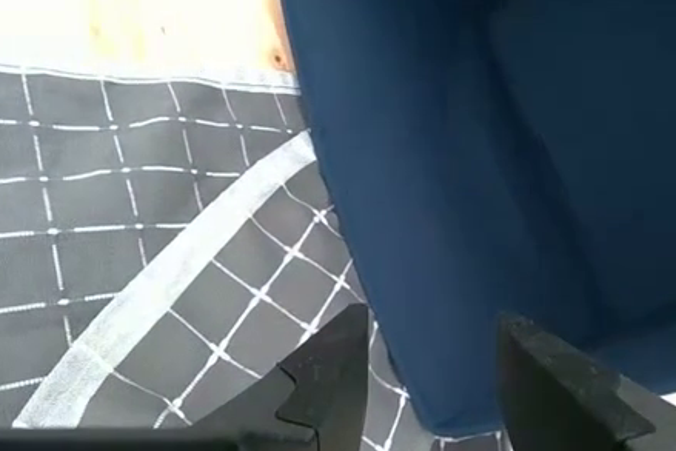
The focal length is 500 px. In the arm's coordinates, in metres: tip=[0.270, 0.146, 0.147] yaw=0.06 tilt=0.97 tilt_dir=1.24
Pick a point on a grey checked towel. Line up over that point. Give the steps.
Grey checked towel: pixel (94, 225)
Spot straight below the gripper: (246, 424)
Gap right in the image ≈ -0.084 m
Gap up in the image ≈ 0.085 m
Image right, in the arm's axes = (cos(yaw), sin(yaw)) = (cos(0.06), sin(0.06)) = (0.998, 0.060)
Image up, in the arm's axes = (-sin(yaw), cos(yaw)) = (-0.060, 0.998)
Move = gap right · image right + gap up · image up = -0.084 · (0.998, 0.060) + 0.085 · (-0.060, 0.998) = (-0.089, 0.080) m
New position = tip + move = (0.270, 0.146) + (-0.089, 0.080) = (0.181, 0.226) m
Length of the move = √((-0.089)² + 0.080²) = 0.120 m
Already lined up (within 0.02 m)? 0.120 ≥ 0.02, so no
